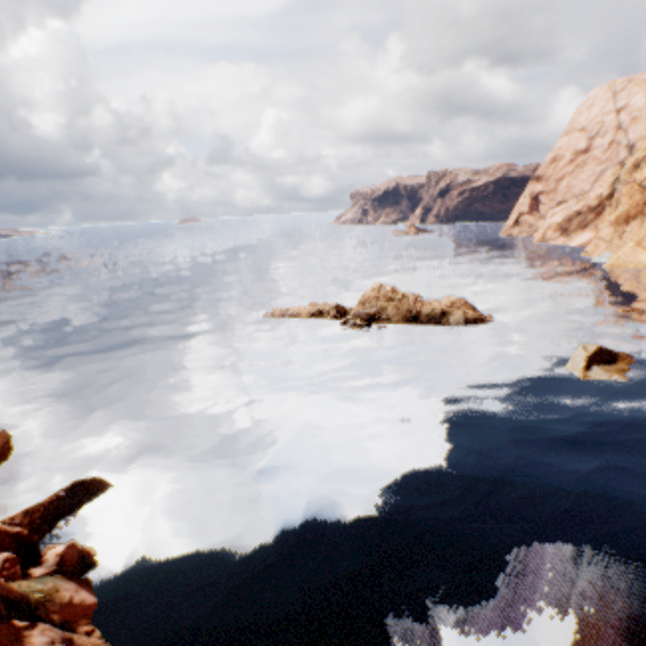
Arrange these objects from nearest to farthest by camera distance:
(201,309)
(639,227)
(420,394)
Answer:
(420,394), (201,309), (639,227)

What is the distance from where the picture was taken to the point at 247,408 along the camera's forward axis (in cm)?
2758

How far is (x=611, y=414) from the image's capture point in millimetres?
24386

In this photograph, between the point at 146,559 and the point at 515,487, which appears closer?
the point at 146,559

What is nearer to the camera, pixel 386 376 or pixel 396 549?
pixel 396 549

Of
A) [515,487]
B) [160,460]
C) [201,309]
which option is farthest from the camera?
[201,309]

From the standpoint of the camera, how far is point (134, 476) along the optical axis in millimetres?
20897

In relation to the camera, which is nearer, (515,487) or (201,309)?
(515,487)

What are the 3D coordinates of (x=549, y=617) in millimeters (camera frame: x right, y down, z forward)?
(4717, 6175, 12540)

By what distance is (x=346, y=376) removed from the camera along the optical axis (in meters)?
31.9

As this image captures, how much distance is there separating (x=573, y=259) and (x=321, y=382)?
191 feet

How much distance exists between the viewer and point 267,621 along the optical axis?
42.0ft

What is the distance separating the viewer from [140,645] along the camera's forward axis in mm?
12236

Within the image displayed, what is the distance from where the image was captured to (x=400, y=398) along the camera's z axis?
27.7 meters

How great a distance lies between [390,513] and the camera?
17317 mm

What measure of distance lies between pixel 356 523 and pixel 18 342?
3668 centimetres

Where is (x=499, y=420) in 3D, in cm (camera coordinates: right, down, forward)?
(686, 394, 2440)

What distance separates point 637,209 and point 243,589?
3061 inches

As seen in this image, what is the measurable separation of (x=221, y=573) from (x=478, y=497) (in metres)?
7.77

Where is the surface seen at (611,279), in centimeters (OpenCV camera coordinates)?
(2710, -359, 6104)

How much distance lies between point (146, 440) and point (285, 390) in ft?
25.4

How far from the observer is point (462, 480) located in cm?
1926

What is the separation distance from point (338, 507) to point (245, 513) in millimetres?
2707
